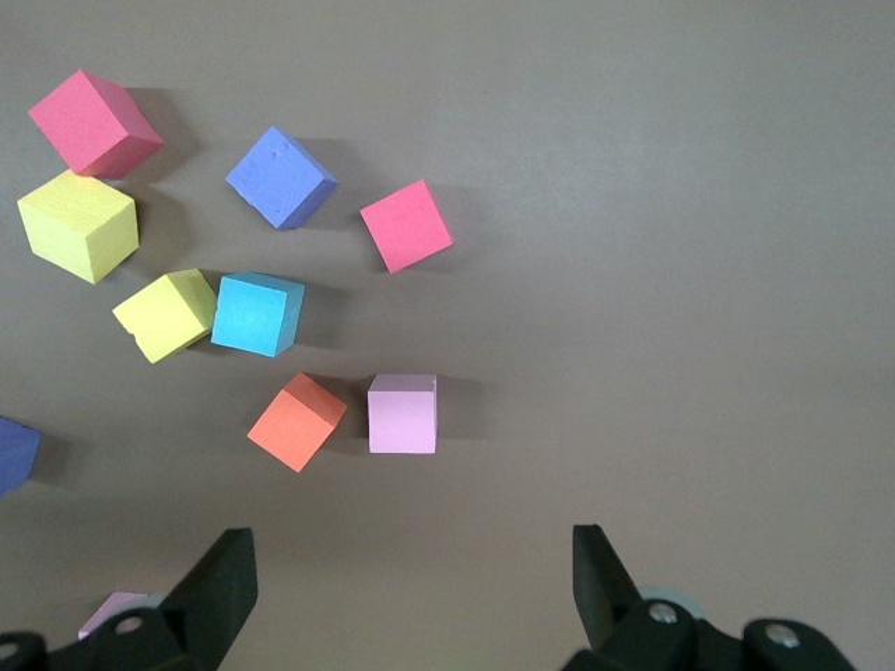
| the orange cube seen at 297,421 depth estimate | 49cm. |
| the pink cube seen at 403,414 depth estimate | 48cm. |
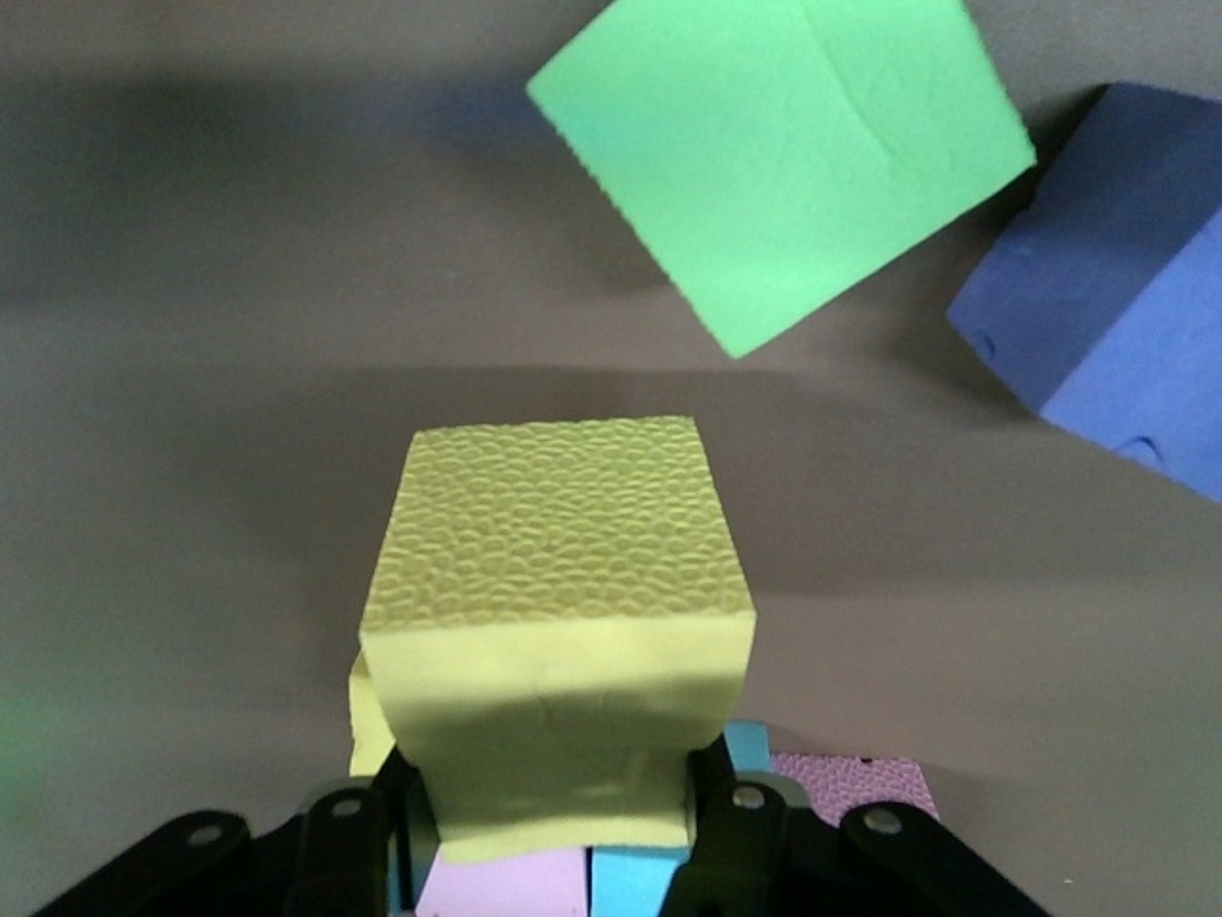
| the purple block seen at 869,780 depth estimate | 28cm. |
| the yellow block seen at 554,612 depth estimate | 11cm. |
